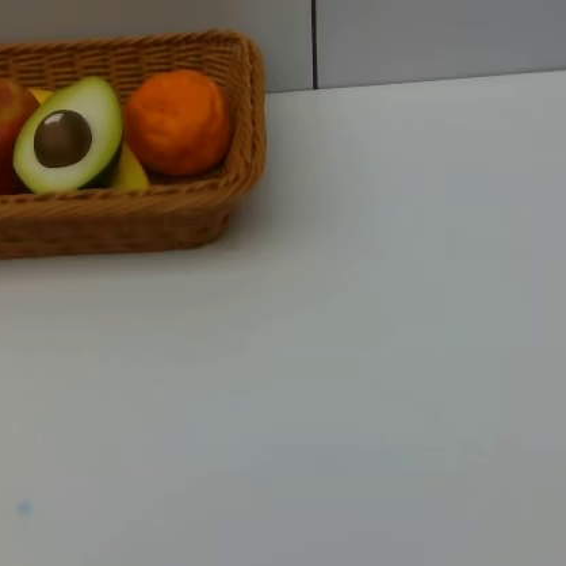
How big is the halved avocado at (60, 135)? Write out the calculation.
Real size ≈ 6.8 cm
Edges: (16, 140), (123, 129)
Apparent size = √((123 − 16)² + (140 − 129)²) = 108 px
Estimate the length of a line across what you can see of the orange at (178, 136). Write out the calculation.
Real size ≈ 7.2 cm
Edges: (178, 71), (178, 175)
Apparent size = 175 − 71 = 104 px
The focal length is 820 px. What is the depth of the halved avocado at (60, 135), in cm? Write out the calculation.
Distance from the camera = focal length × real size ÷ apparent size = 820 × 6.8 ÷ 108 = 51.6 cm
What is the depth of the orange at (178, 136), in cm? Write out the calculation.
Distance from the camera = focal length × real size ÷ apparent size = 820 × 7.2 ÷ 104 = 56.8 cm
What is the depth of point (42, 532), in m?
0.42
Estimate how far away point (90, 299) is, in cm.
53.0
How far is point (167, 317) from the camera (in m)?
0.52
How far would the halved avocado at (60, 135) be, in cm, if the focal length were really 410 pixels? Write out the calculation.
Distance from the camera = focal length × real size ÷ apparent size = 410 × 6.8 ÷ 108 = 25.8 cm
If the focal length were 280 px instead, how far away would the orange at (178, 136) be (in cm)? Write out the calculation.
Distance from the camera = focal length × real size ÷ apparent size = 280 × 7.2 ÷ 104 = 19.4 cm
